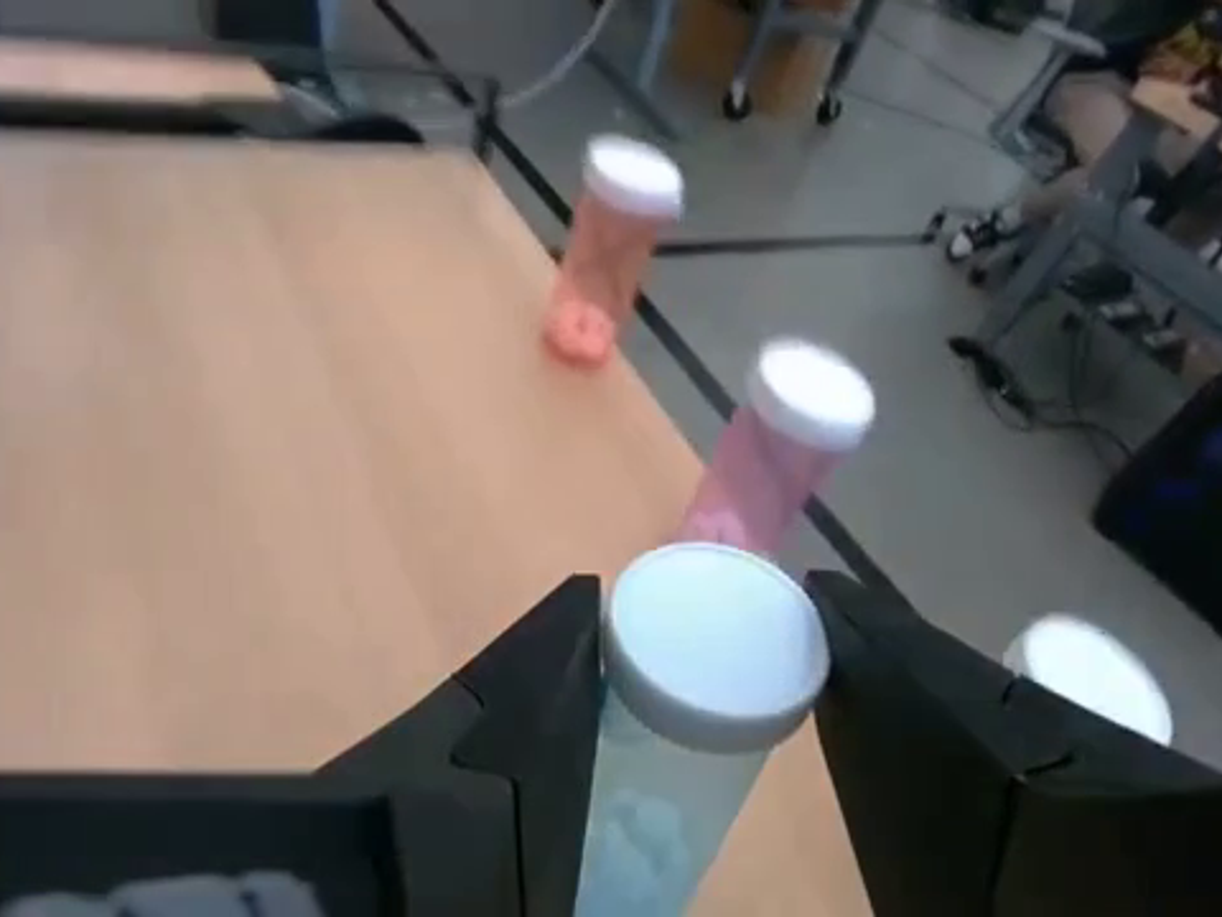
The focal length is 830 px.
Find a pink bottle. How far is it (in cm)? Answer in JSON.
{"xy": [800, 424], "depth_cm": 17.5}
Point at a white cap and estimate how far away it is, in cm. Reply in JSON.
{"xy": [714, 638], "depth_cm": 9.6}
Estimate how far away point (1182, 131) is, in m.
2.020
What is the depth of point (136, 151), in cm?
26.2
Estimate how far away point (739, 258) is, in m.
2.538
